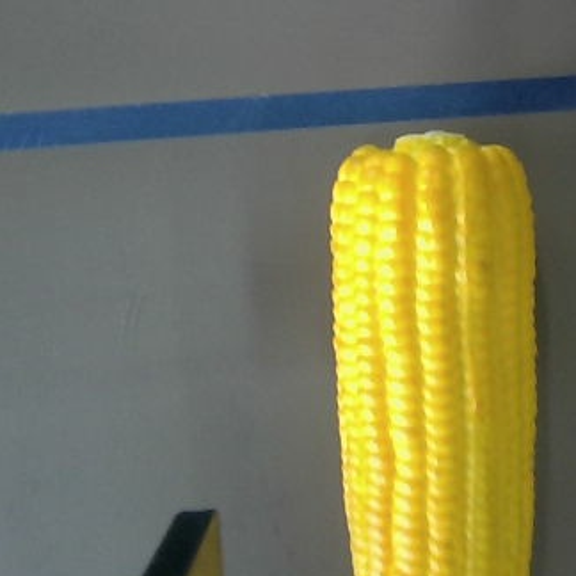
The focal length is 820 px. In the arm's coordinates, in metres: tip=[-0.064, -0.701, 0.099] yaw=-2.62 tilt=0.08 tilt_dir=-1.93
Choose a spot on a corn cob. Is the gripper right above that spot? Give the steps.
Corn cob: pixel (432, 406)
Spot straight below the gripper: (444, 462)
Gap right in the image ≈ -0.002 m
Gap up in the image ≈ 0.014 m
Image right, in the arm's axes = (cos(yaw), sin(yaw)) = (cos(-2.62), sin(-2.62)) = (-0.867, -0.498)
Image up, in the arm's axes = (-sin(yaw), cos(yaw)) = (0.498, -0.867)
Move = gap right · image right + gap up · image up = -0.002 · (-0.867, -0.498) + 0.014 · (0.498, -0.867) = (0.009, -0.011) m
Target = tip + move = (-0.064, -0.701) + (0.009, -0.011) = (-0.055, -0.712) m
Length of the move = √(0.009² + (-0.011)²) = 0.014 m
Lined up (within 0.02 m)? 0.014 < 0.02, so yes
